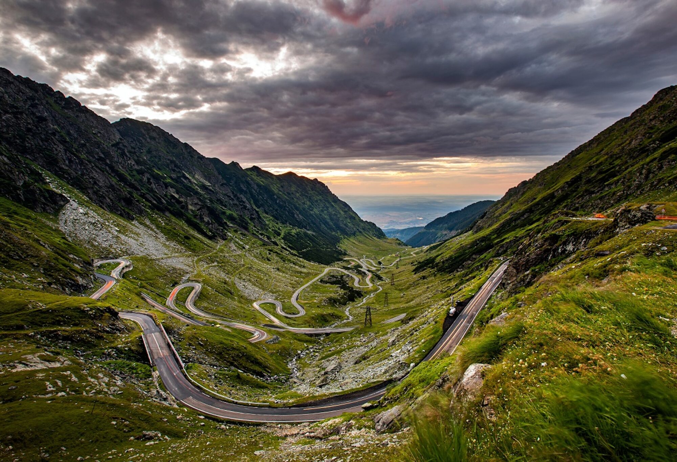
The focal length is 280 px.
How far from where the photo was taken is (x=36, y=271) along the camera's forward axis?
67.5 metres

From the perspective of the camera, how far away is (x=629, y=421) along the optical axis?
2771 millimetres

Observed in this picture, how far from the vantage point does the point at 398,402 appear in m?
29.9

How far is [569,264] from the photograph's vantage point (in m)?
37.8

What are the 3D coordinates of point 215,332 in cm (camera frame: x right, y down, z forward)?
(-3452, 2857, 7756)

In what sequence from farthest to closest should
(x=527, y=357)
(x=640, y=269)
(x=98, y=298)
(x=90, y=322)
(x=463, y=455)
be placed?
(x=98, y=298) > (x=90, y=322) > (x=640, y=269) > (x=527, y=357) > (x=463, y=455)

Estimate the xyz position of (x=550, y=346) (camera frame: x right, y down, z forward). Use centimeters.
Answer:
(571, 312, 743)

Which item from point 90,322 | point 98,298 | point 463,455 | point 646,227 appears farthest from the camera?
point 98,298

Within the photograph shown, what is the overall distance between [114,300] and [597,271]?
106 meters

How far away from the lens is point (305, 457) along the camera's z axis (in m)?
21.1

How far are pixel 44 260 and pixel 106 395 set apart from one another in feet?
201

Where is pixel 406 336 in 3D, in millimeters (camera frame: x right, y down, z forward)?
(15753, 24592, 64000)

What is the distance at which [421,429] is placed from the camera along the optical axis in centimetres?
432

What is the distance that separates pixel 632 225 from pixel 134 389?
2934 inches

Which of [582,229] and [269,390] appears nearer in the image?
[582,229]

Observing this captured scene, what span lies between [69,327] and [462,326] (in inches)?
2695

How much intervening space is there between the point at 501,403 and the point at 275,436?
3575cm

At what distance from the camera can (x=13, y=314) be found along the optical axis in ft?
144

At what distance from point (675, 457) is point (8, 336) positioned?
63572 mm

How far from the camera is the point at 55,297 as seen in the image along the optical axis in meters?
55.6

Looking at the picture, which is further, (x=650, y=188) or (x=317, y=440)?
(x=650, y=188)

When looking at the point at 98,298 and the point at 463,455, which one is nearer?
the point at 463,455

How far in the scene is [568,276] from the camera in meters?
29.7
